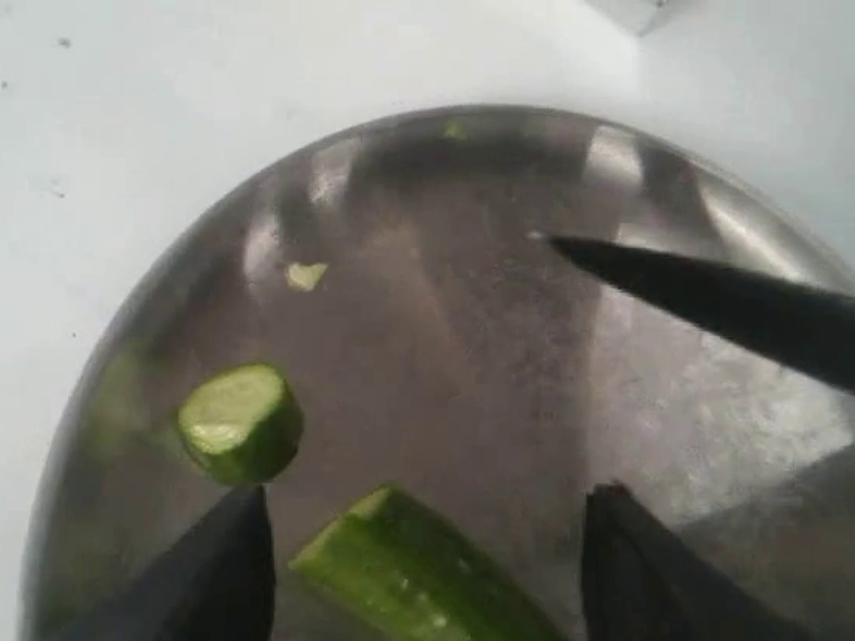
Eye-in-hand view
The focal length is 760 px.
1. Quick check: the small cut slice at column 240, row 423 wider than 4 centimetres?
no
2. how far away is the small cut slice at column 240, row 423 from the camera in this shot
17.2 centimetres
